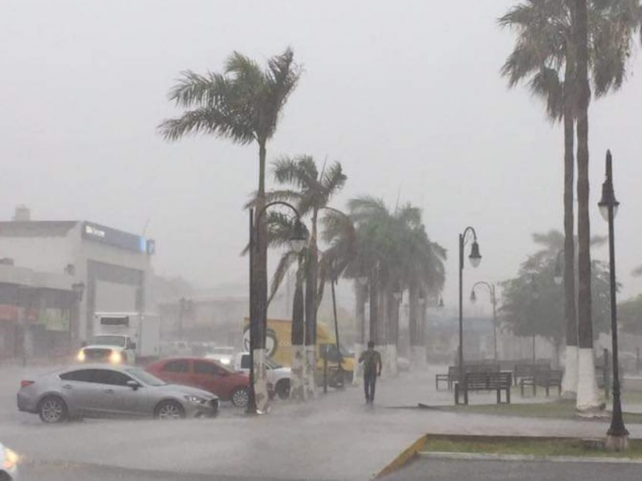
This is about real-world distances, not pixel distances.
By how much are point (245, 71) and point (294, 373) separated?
32.3 ft

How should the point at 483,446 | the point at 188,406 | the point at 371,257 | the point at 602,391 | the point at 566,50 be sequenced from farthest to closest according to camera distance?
1. the point at 371,257
2. the point at 602,391
3. the point at 566,50
4. the point at 188,406
5. the point at 483,446

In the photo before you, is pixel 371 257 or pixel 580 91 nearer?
pixel 580 91

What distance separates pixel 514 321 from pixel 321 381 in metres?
29.2

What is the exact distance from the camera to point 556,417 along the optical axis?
22250 millimetres

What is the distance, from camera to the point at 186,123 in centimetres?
2753

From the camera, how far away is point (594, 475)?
13.2m

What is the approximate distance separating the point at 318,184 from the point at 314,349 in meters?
5.92

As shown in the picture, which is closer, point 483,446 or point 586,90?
point 483,446

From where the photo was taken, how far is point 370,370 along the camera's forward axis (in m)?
27.8

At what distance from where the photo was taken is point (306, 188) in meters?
34.5

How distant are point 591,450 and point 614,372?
1.26 meters

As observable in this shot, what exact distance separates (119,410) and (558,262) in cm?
3488

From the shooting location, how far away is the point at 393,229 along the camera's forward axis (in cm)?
6038

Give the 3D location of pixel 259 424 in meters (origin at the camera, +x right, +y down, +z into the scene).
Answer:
(-1.18, 3.54, 19.42)

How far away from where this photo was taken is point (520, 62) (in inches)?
1217

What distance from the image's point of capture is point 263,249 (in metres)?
26.8

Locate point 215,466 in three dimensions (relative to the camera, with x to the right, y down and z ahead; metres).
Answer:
(-1.41, 3.03, 13.53)

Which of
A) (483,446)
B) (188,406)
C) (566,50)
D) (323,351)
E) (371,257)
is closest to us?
(483,446)

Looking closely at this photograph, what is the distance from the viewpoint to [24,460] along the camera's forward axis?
14211mm

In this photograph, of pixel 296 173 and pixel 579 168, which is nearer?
pixel 579 168

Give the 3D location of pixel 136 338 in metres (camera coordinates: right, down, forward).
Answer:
(-9.45, 5.02, 51.66)

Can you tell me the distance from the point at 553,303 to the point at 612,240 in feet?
174
